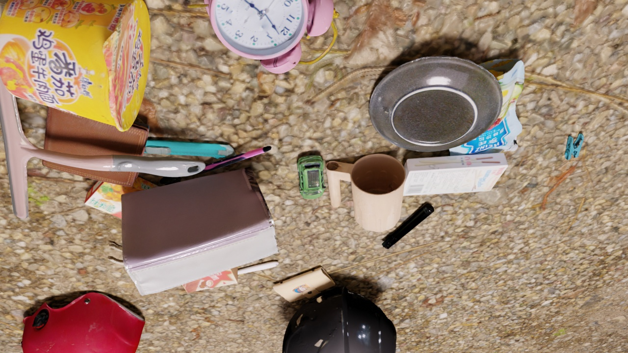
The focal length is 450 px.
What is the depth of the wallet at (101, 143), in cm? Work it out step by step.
Edge pixels: (44, 138), (143, 153)
True size: about 13.2 cm
Size in the image = sqrt((143 - 44)^2 + (153 - 138)^2) = 100 px
Depth = focal length * true size / size in the image = 450 * 13.2 / 100 = 59.4 cm
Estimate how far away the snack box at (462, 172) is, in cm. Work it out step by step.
Edge pixels: (405, 173), (507, 167)
True size: about 16.6 cm
Size in the image = sqrt((507 - 405)^2 + (173 - 167)^2) = 102 px
Depth = focal length * true size / size in the image = 450 * 16.6 / 102 = 73.2 cm
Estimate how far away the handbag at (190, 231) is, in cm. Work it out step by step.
Edge pixels: (122, 249), (271, 216)
True size: about 21.9 cm
Size in the image = sqrt((271 - 122)^2 + (249 - 216)^2) = 153 px
Depth = focal length * true size / size in the image = 450 * 21.9 / 153 = 64.4 cm
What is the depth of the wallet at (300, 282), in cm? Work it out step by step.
Edge pixels: (278, 294), (329, 275)
True size: about 11.7 cm
Size in the image = sqrt((329 - 278)^2 + (294 - 275)^2) = 54 px
Depth = focal length * true size / size in the image = 450 * 11.7 / 54 = 97.5 cm
